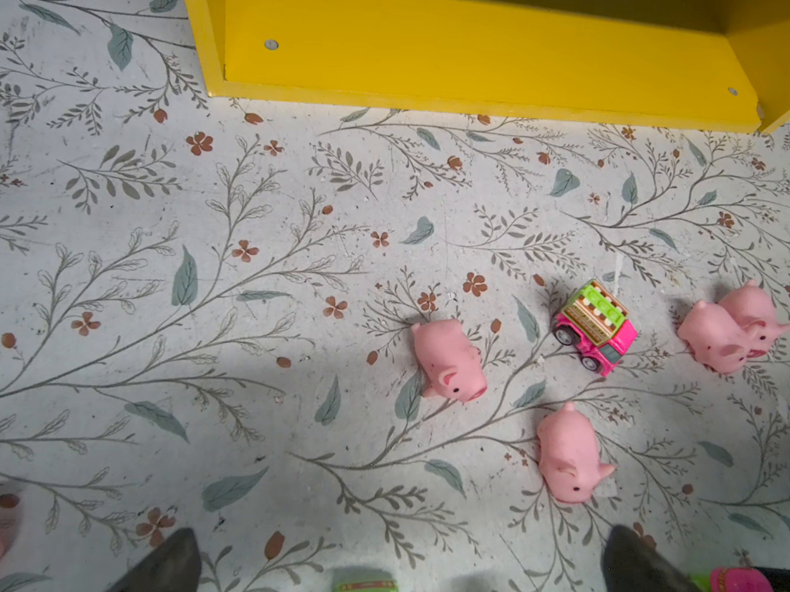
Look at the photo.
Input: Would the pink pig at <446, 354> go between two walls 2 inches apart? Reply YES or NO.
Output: YES
